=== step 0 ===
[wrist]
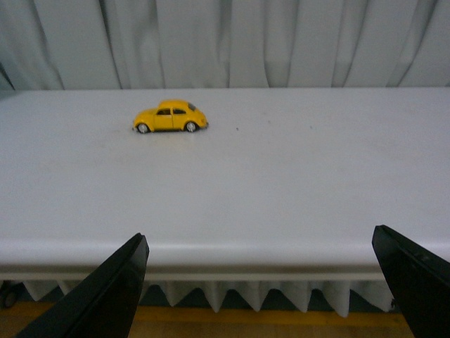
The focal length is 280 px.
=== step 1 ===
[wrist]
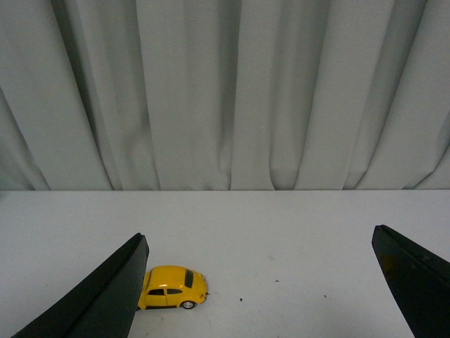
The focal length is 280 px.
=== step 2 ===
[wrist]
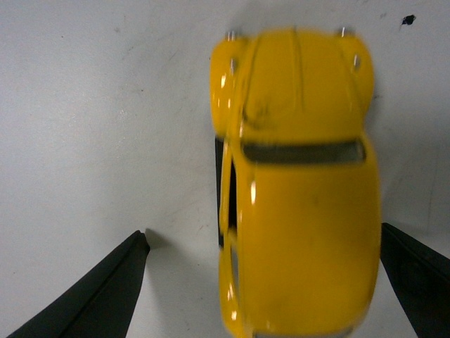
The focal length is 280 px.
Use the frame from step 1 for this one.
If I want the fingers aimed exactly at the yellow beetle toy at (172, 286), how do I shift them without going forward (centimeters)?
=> 7.2 cm left, 21.8 cm down
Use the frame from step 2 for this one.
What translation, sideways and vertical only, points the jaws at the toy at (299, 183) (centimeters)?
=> 0.9 cm right, 3.5 cm up
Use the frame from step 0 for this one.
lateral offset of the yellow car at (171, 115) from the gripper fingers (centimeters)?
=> 10.0 cm left
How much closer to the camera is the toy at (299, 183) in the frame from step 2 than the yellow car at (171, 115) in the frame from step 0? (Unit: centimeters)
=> 40.6 cm
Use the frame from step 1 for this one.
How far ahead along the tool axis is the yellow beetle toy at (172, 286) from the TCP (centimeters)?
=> about 14.7 cm
